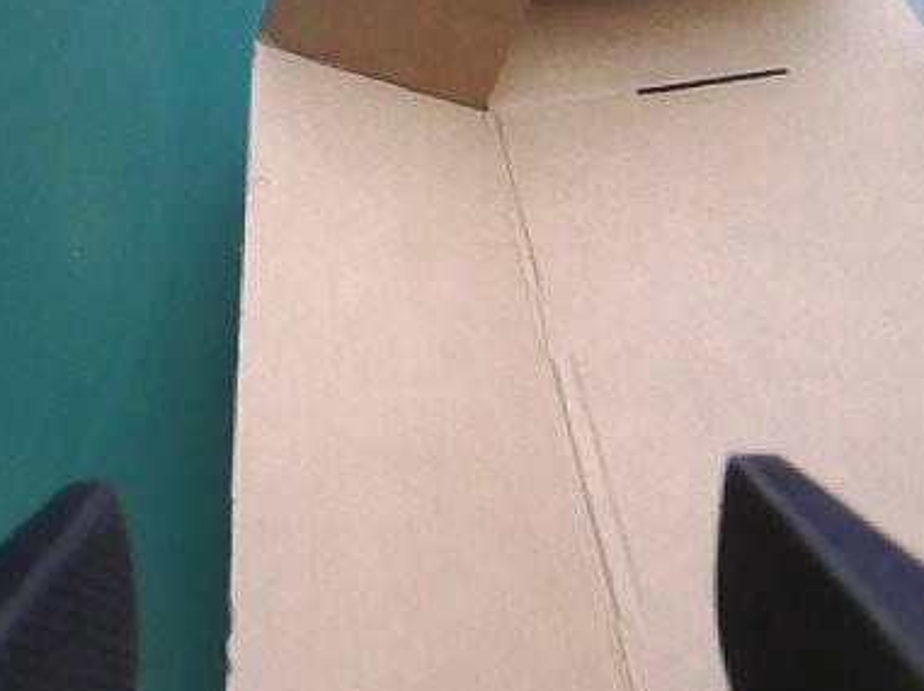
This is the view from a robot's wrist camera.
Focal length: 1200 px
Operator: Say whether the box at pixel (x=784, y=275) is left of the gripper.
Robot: No.
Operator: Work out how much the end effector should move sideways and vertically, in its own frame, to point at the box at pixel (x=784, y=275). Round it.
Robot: Right: 12 cm, then down: 7 cm.
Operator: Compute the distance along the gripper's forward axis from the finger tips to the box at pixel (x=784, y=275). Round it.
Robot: Roughly 25 cm.
